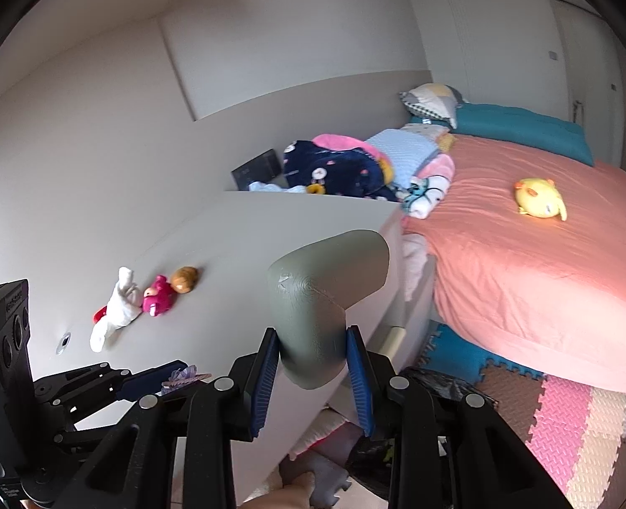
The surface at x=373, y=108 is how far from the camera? approx. 46.5 inches
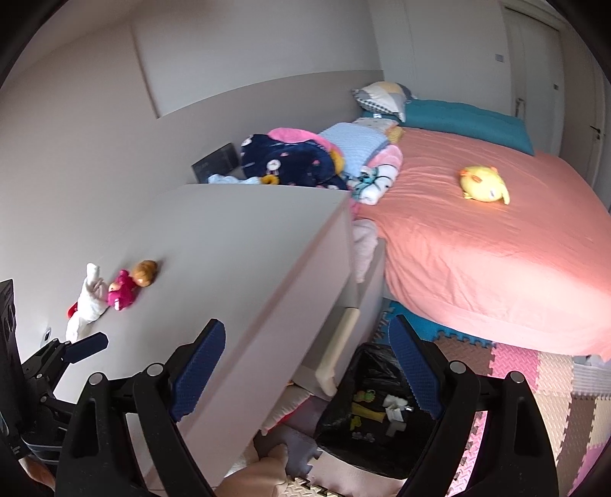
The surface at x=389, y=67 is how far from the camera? approx. 72.8 inches
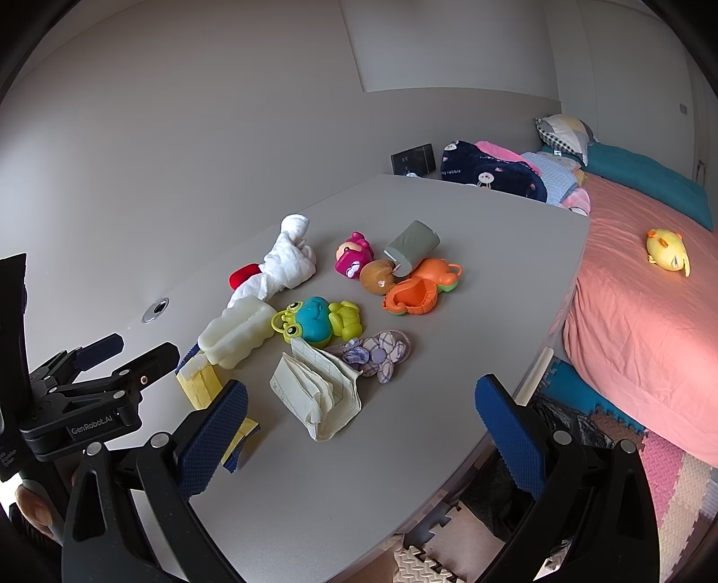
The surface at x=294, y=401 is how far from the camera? approx. 7.5 inches
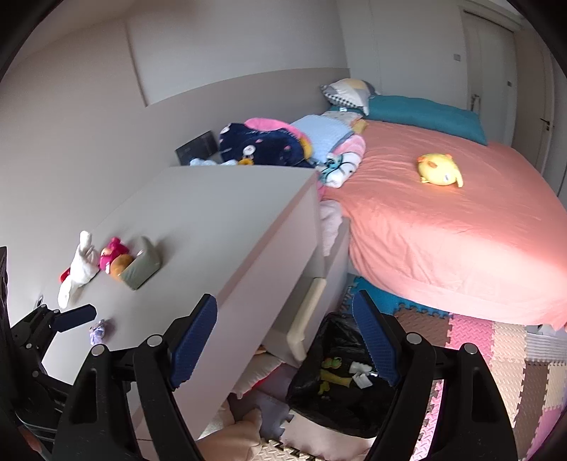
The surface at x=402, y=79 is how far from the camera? approx. 70.6 inches
